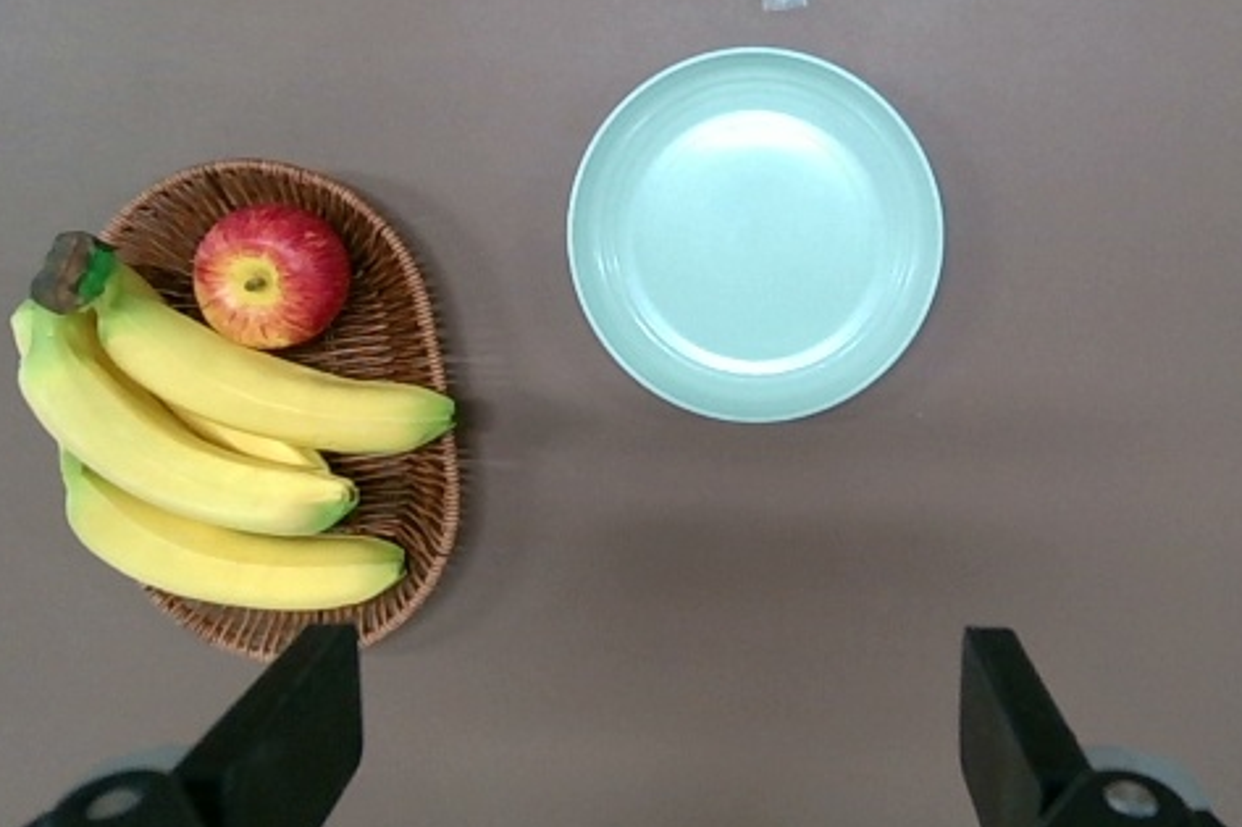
Q1. Quick check: is the mint-green plate at (752, 206) too wide for fingers that open to 19 in? (yes/no)
A1. no

Q2. Relative to the wicker basket at (384, 337), tell me if the mint-green plate at (752, 206) is right or left in the image.
A2. right

Q3. Within the camera frame, is the mint-green plate at (752, 206) situated up or down from the wicker basket at (384, 337)?
A3. up

